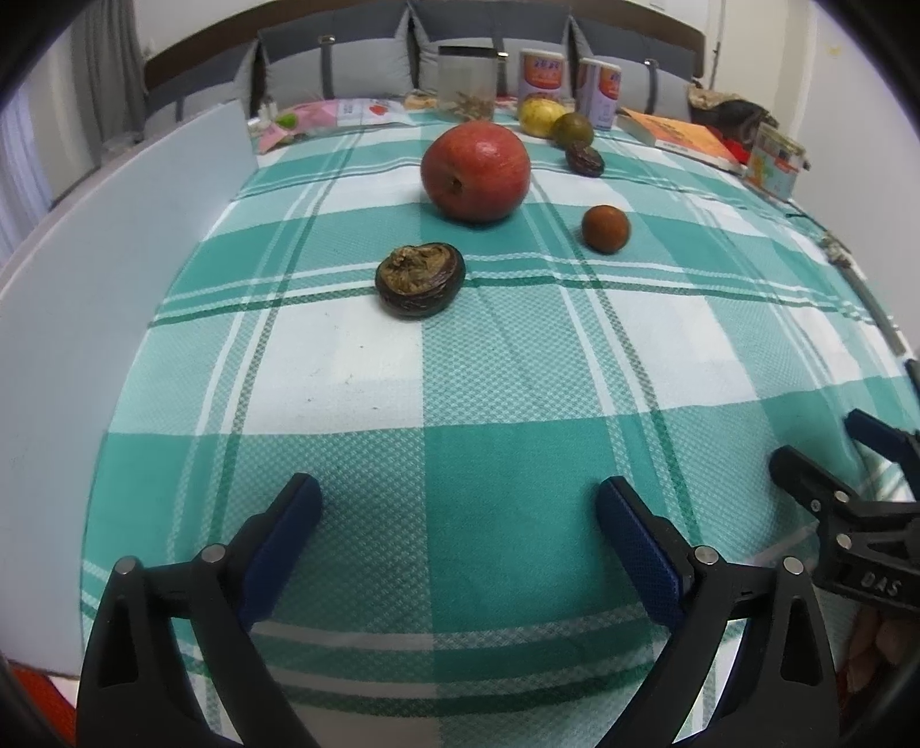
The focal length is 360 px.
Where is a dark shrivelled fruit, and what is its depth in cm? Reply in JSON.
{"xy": [417, 281], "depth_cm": 14.7}
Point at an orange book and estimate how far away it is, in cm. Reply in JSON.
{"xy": [675, 136], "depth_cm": 39.2}
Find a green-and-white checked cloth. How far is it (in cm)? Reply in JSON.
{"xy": [458, 600], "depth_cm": 9.1}
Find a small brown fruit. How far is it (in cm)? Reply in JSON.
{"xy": [605, 224], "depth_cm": 18.1}
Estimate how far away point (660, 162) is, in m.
0.342
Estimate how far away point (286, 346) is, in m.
0.151
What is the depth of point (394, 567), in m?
0.097
